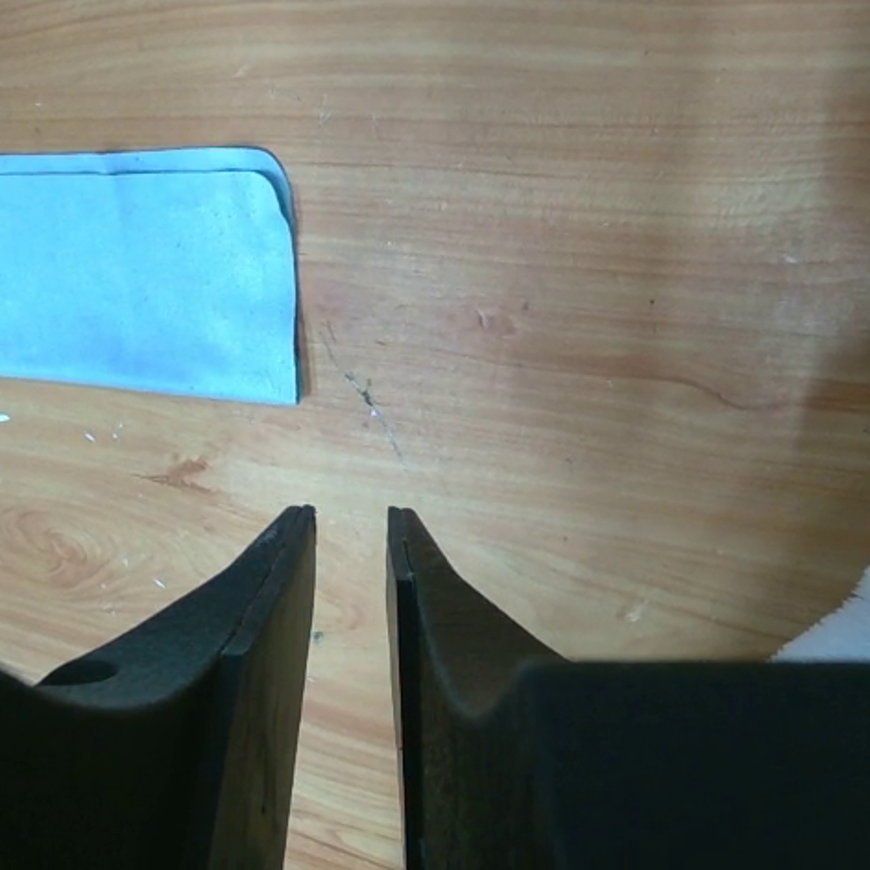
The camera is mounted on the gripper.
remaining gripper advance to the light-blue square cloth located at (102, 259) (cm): 10.5
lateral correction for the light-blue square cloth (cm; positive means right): -7.6
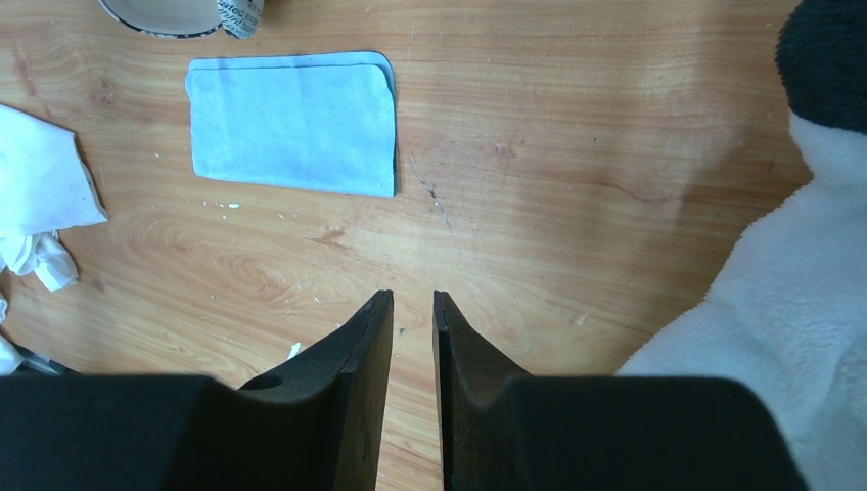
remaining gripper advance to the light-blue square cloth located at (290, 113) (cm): 12.2
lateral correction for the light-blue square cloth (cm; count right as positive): -6.8
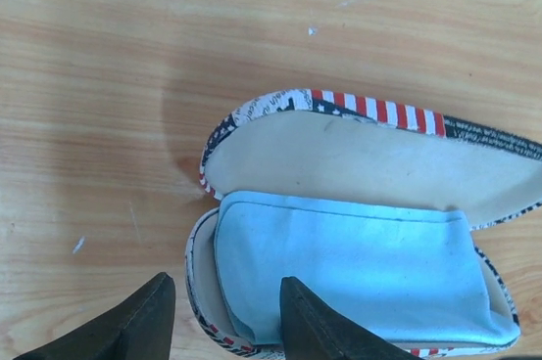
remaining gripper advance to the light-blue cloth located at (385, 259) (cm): 1.8
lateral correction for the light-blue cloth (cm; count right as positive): 6.3
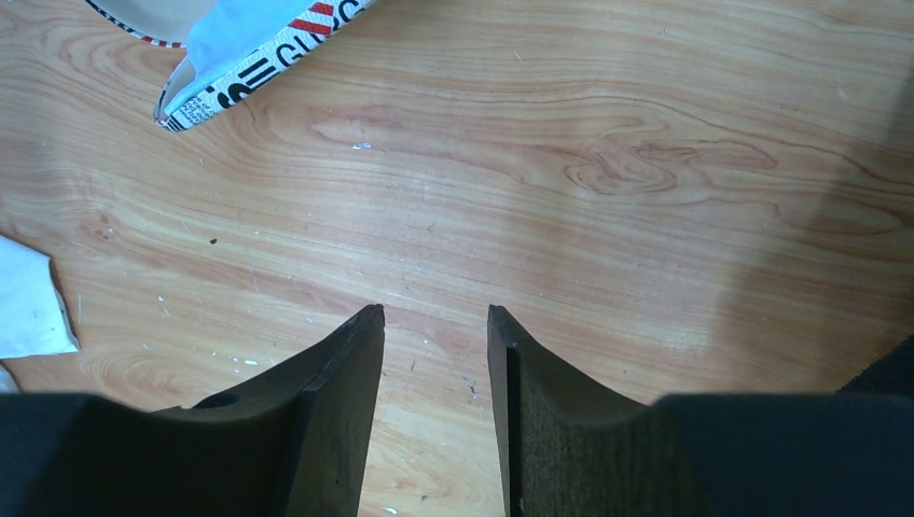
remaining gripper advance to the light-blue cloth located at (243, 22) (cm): 10.7
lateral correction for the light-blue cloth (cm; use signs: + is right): -7.8
